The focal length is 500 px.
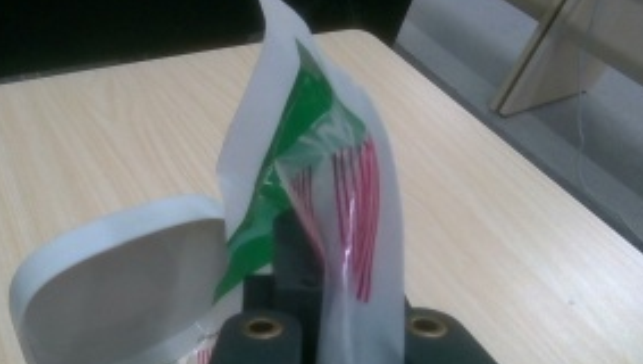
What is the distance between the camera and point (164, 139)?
415 millimetres

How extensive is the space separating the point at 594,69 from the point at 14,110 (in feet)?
6.413

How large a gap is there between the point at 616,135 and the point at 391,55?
5.211ft

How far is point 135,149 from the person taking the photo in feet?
1.310

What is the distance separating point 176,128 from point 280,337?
1.263 ft

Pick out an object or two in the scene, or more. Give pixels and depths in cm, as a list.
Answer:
- white lid [117, 290]: 13.9 cm

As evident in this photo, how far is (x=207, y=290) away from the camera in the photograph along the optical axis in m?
0.174

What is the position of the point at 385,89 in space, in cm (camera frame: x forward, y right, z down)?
(55.3, 6.7, -9.9)

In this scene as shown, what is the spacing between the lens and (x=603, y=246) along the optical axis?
0.454m

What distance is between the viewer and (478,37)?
7.188ft

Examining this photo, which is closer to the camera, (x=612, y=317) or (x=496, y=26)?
(x=612, y=317)

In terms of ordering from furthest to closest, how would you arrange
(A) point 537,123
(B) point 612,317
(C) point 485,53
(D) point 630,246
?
(C) point 485,53 > (A) point 537,123 > (D) point 630,246 > (B) point 612,317

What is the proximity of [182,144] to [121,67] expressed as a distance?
0.407ft

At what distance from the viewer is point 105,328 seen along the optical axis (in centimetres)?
14.9

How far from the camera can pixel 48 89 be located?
0.425 meters

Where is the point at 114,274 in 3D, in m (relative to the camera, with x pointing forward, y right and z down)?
(0.133, -0.059, 0.026)

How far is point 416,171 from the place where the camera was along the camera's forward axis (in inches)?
18.29

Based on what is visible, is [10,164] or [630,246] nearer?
[10,164]
